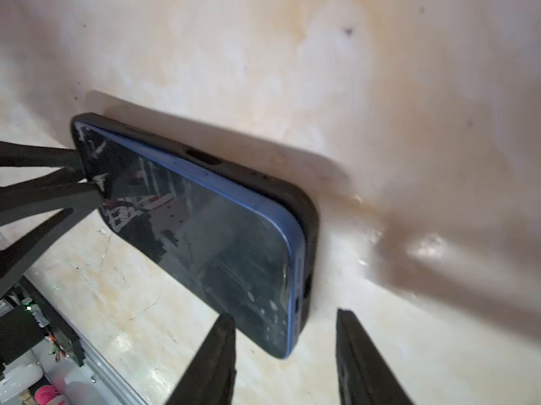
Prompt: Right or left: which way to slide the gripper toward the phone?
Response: Left

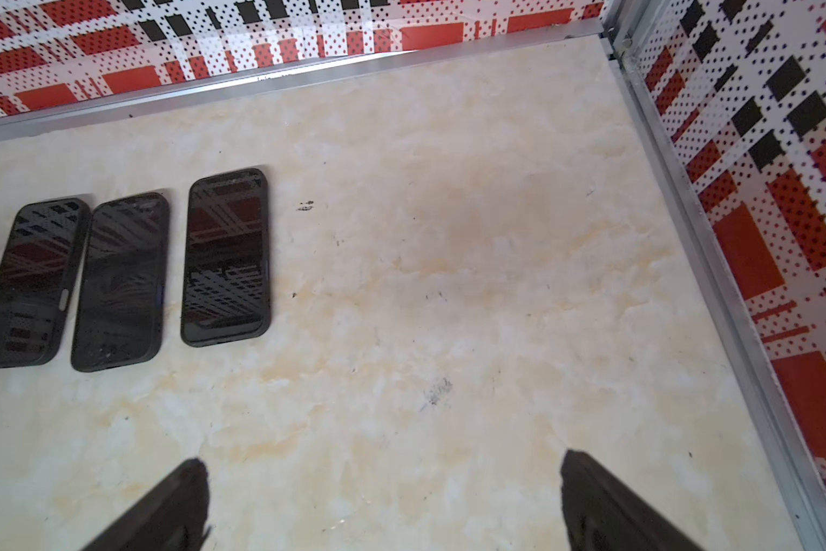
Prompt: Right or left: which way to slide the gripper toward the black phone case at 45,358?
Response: Left

